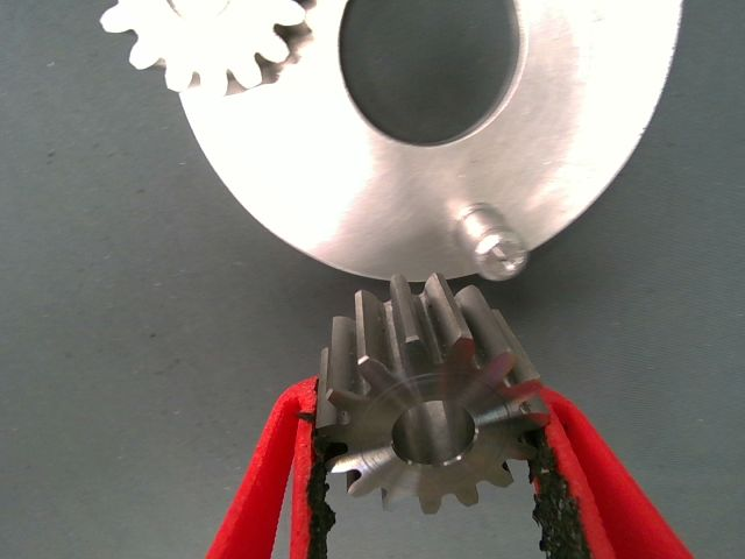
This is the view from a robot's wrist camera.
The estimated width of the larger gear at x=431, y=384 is 4 cm.
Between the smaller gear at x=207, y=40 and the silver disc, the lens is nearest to the smaller gear.
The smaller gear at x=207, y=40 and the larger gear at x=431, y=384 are 8 cm apart.
